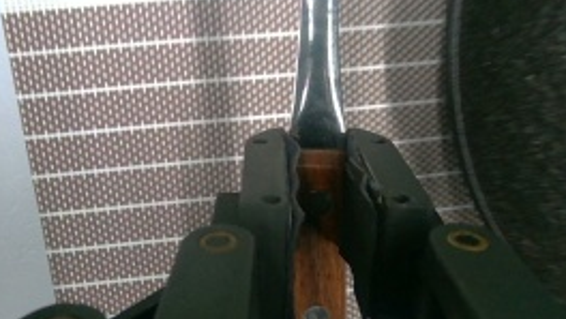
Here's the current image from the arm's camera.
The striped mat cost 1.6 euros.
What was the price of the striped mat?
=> The striped mat cost 1.6 euros.
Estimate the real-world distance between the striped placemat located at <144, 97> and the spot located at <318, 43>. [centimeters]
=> 6.6 centimeters
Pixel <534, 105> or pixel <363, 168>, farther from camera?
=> pixel <534, 105>
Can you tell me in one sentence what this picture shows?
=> A black gripper holds a utensil with a wooden handle and shiny metal neck over a striped woven mat, with a dark speckled object on the right.
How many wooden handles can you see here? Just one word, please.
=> One
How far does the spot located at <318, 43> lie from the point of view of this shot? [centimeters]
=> 10.5 centimeters
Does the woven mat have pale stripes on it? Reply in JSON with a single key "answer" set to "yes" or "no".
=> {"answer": "yes"}
